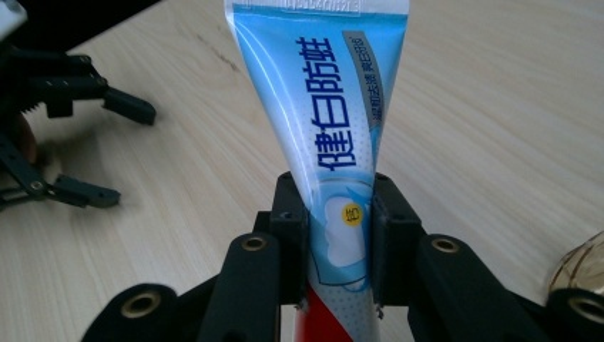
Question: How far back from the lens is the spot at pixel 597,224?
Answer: approx. 17.6 cm

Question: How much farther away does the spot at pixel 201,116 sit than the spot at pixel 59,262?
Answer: approx. 5.3 cm

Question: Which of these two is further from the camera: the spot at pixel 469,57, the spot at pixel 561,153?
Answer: the spot at pixel 469,57

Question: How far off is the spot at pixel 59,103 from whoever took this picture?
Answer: approx. 24.5 cm

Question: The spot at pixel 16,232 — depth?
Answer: approx. 24.7 cm

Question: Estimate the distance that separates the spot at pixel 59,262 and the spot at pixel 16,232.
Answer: approx. 5.8 cm

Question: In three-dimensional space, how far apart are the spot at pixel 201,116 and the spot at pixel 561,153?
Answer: approx. 27.4 cm

